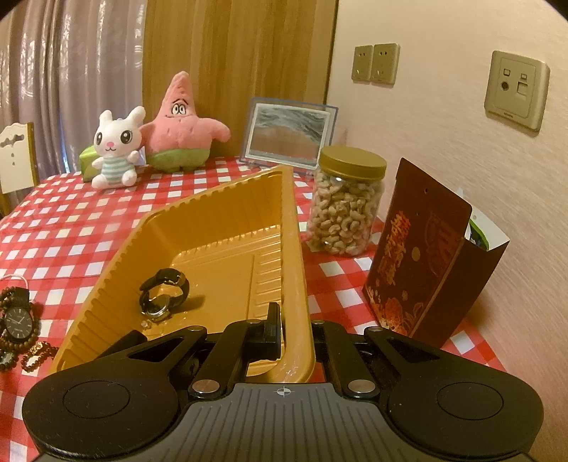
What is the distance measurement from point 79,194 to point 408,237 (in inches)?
25.42

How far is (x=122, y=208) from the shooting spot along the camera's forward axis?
435mm

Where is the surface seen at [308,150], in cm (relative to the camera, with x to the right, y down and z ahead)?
(5.7, -22.0, 58.6)

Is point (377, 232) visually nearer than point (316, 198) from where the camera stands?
No

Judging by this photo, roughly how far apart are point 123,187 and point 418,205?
1.899 feet

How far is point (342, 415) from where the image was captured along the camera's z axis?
1.81 inches

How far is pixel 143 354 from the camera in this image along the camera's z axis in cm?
6.6

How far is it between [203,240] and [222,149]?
1.488 feet

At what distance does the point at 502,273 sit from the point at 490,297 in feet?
0.119

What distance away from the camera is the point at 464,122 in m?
0.262

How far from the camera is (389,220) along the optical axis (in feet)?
0.813

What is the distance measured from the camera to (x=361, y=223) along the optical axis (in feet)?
1.143

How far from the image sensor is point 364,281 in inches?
13.05

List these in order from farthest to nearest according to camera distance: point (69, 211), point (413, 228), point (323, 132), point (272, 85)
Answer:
point (272, 85)
point (323, 132)
point (69, 211)
point (413, 228)

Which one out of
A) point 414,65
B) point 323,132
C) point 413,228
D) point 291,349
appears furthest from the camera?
point 323,132

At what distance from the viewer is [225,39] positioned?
0.505m

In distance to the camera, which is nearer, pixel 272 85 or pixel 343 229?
pixel 343 229

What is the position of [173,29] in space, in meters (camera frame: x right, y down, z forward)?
(-0.274, -0.535, 0.451)

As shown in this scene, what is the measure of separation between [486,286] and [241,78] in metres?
0.682

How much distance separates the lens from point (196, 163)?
585 millimetres

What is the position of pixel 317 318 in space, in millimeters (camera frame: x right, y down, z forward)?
(37, 78, 278)

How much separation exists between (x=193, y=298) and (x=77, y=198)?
46.7 cm

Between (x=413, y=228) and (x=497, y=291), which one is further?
(x=497, y=291)
